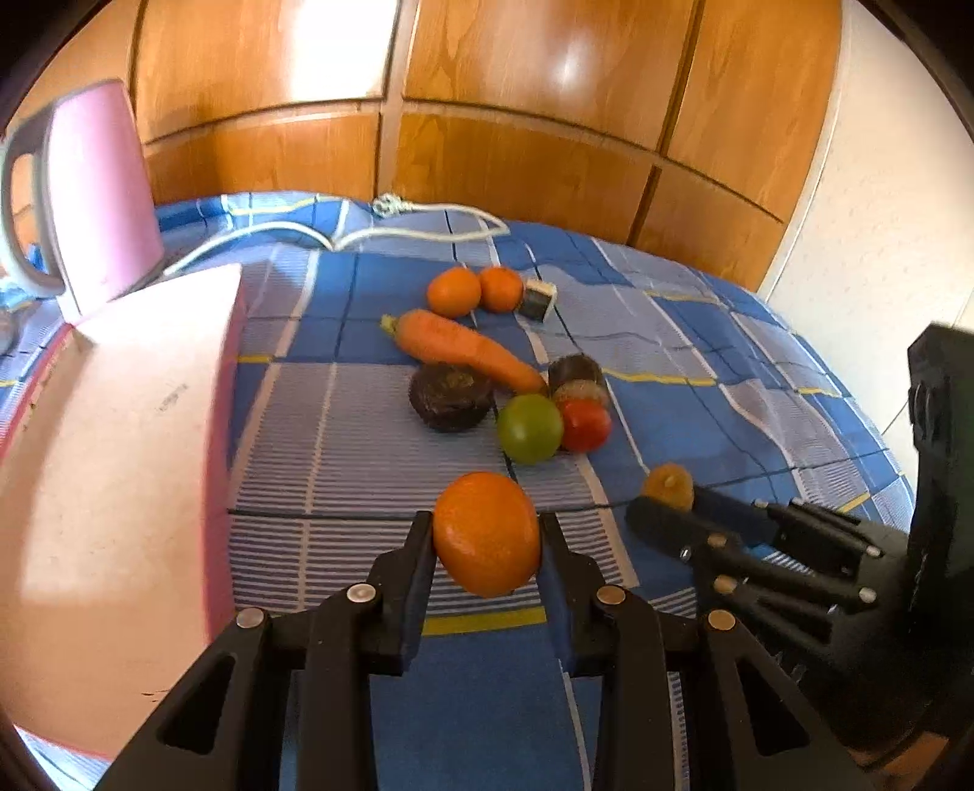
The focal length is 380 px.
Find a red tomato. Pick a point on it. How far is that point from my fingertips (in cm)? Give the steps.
Where the fingertips would meet: at (482, 521), depth: about 13.1 cm
Red tomato: at (586, 421), depth: about 18.3 cm
Forward = object depth - fingertip depth = 18.3 - 13.1 = 5.2 cm
Right of the fingertips: about 5.2 cm
Down from the fingertips: about -3.6 cm
Straight-line distance = sqrt(forward^2 + right^2 + down^2) = sqrt(5.2^2 + 5.2^2 + (-3.6)^2) = 8.2 cm
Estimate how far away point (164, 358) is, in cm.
17.9
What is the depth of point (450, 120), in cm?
34.6
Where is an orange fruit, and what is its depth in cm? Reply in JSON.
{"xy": [485, 520], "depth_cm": 10.4}
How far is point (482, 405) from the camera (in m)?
0.186
